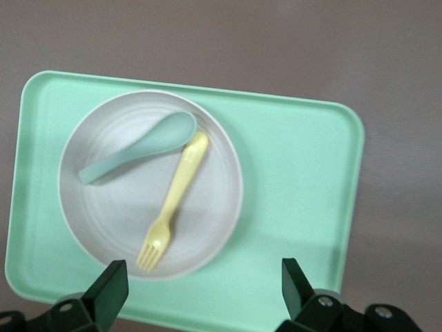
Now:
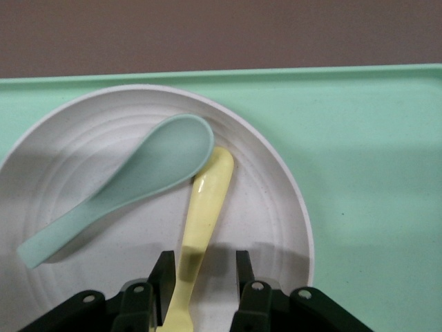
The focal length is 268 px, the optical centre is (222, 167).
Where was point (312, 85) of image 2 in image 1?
[263, 103]
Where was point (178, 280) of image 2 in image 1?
[165, 205]
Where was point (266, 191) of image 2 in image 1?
[225, 162]
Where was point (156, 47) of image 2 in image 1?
[174, 67]
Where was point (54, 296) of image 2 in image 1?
[93, 205]
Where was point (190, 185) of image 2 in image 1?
[181, 151]
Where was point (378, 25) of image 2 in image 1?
[309, 73]
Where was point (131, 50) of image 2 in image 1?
[159, 66]
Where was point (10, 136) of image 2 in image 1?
[81, 107]
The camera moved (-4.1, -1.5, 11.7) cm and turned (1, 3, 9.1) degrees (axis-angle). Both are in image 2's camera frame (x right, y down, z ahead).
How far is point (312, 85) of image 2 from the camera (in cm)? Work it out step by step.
Match in image 1: (263, 103)
Lens distortion: small
With the camera's turn undone = (263, 103) rotated by (-1, -3, -9.1) degrees = (239, 104)
Parallax in x = 239 - 312 = -73 px
Pixels from centre = 239 - 222 = 17 px
Depth = (focal length * move right - pixels from centre * move ahead) / parallax = (268 * (-4.1) - 17 * 11.7) / (-73) = (-1098.8 - 198.9) / (-73) = -1297.7 / (-73) = 17.8 cm
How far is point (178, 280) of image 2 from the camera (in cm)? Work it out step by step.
Match in image 1: (165, 205)
Lens distortion: small
With the camera's turn undone = (165, 205) rotated by (-1, -3, -9.1) degrees = (157, 220)
Parallax in y = 220 - 280 = -60 px
Pixels from centre = 220 - 167 = 53 px
Depth = (focal length * move down - pixels from centre * move ahead) / parallax = (268 * (-1.5) - 53 * 11.7) / (-60) = (-402 - 620.1) / (-60) = -1022.1 / (-60) = 17.0 cm
